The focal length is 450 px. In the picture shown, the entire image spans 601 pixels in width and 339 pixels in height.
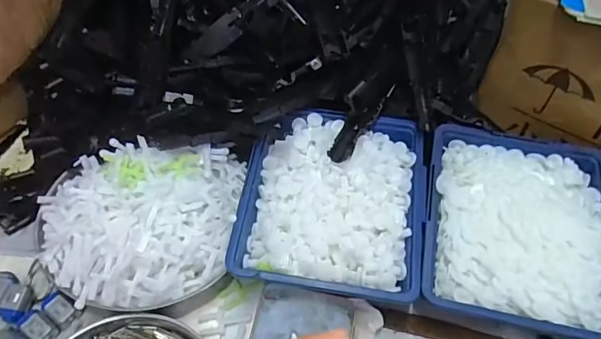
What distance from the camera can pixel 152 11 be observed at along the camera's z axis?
44.1 centimetres

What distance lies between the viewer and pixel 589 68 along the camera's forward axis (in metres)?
0.365

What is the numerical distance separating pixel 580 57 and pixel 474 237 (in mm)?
171

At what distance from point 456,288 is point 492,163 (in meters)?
0.117

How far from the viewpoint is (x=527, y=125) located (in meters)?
0.436

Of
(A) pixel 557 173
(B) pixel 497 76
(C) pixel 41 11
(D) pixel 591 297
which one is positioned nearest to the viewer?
(D) pixel 591 297

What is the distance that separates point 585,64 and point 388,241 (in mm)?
215

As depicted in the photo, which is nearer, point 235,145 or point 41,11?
point 235,145

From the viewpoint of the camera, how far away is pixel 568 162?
1.248 ft

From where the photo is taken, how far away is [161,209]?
0.354m

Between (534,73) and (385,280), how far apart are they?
9.07 inches

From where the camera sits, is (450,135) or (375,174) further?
(450,135)

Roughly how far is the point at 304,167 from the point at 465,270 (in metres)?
0.148

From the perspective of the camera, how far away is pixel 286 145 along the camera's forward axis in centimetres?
39.7

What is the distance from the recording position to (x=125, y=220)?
35.5 centimetres

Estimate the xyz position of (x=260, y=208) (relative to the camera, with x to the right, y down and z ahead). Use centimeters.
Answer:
(-3.3, 3.2, 37.1)

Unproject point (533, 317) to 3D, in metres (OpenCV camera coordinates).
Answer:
(0.162, 0.103, 0.315)

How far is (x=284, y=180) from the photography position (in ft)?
1.235

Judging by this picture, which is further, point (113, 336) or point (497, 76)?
point (497, 76)

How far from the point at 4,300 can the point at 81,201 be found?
94 mm

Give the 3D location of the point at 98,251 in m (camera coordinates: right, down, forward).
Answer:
(-0.155, 0.063, 0.344)

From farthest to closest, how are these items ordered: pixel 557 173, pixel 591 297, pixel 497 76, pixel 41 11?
pixel 41 11
pixel 497 76
pixel 557 173
pixel 591 297

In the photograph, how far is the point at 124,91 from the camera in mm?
412
